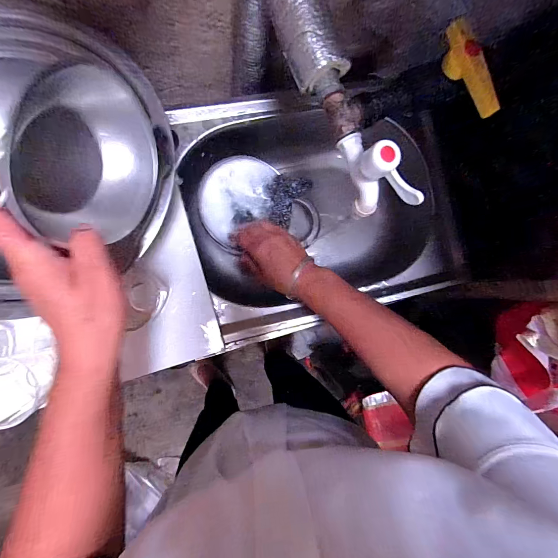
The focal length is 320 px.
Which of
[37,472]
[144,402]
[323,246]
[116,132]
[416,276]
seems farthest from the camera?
[144,402]

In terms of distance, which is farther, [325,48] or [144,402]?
[144,402]

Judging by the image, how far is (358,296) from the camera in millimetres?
383

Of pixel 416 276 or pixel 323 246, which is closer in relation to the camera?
pixel 416 276

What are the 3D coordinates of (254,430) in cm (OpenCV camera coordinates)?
(-2.9, 17.7, 36.8)

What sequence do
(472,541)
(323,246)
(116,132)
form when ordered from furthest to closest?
(323,246) → (116,132) → (472,541)

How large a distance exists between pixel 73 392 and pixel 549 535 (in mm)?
304

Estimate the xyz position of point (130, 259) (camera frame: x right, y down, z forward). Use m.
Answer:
(-0.152, -0.020, 0.323)

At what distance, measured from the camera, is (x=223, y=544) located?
0.633ft

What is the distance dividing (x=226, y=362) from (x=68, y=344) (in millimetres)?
993

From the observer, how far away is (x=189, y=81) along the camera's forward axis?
54.7 cm

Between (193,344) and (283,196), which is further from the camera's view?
(283,196)

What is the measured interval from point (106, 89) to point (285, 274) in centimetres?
25.9

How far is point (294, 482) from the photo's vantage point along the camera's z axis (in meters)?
0.23

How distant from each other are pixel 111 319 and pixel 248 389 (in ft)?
3.41

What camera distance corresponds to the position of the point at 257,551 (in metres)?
0.19

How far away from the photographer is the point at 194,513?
217 millimetres

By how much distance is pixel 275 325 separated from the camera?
1.522 ft

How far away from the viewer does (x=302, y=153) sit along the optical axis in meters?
0.59

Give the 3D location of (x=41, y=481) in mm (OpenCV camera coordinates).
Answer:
(-169, 144, 224)

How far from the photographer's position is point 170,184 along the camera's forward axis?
1.136 feet

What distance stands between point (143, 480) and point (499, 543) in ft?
3.76

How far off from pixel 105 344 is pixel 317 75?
0.991 ft
